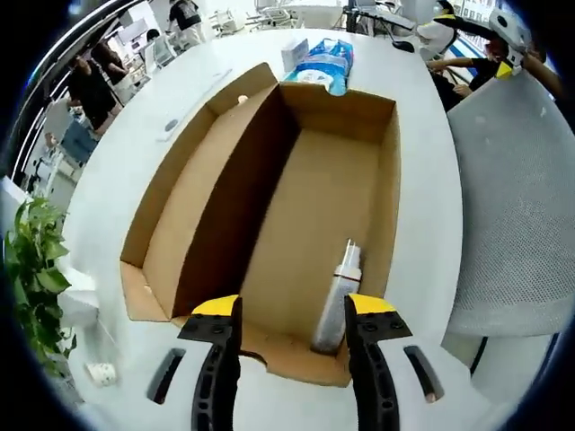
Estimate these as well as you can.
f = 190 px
Q1. How much further from the lens than point 382,183 is the open cardboard shoe box at 269,193? (in centimetres)
A1. 4.4 centimetres

Q2. How much further from the lens than point 225,202 is point 327,109? (in centimetres)
A2. 4.6 centimetres

